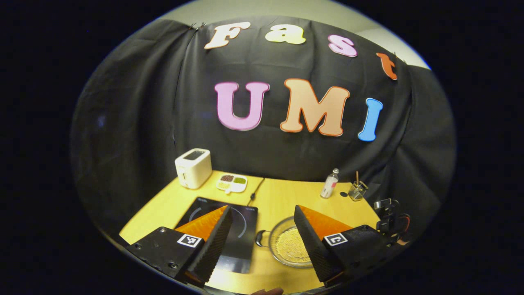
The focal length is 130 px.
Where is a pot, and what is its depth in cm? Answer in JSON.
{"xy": [286, 246], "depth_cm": 29.1}
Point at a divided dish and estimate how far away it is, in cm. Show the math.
Pixel: (231, 182)
Edges: (216, 182), (246, 185)
Span in pixels = sqrt((246 - 216)^2 + (185 - 182)^2) = 30 px
Real span: about 15.9 cm
Depth = focal length * real span / span in pixels = 130 * 15.9 / 30 = 68.9 cm
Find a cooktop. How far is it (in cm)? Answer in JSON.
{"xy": [241, 229], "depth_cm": 35.6}
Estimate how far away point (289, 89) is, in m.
0.541
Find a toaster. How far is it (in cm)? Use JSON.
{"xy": [193, 168], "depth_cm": 53.5}
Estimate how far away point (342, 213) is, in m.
0.459
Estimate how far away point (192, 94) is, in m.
0.616
